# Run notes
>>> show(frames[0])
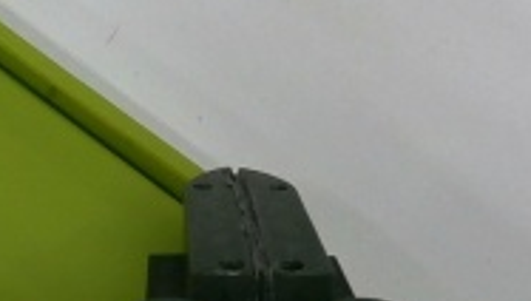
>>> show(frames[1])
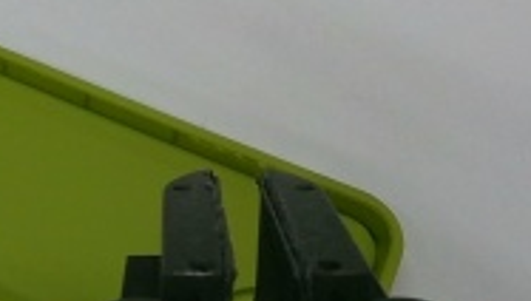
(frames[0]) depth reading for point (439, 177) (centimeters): 14
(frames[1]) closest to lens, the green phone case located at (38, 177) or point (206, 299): point (206, 299)
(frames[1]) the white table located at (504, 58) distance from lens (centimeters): 23
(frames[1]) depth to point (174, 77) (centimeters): 21
